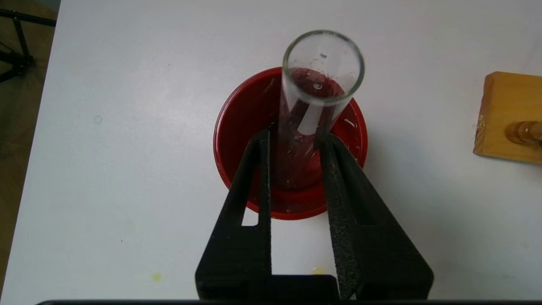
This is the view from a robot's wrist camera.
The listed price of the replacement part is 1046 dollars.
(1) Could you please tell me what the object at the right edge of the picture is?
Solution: It is a light brown wooden piece with a rounded peg or knob on it.
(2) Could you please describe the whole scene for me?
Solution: A black gripper reaches over a white tabletop, with its two fingers around a clear glass or plastic tube that stands in a round red container. A light brown wooden piece with a rounded peg or knob sits at the right edge. Part of a dark object and a brownish floor can be seen beyond the table at the upper left.
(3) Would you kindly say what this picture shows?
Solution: It shows a black gripper with its fingers around a clear tube in a red container on a white table.
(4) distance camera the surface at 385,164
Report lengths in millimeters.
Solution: 232
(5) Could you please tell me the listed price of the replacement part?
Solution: 1046 dollars
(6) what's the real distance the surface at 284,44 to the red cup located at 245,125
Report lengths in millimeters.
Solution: 108
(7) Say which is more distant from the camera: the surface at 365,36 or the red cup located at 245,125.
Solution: surface at 365,36
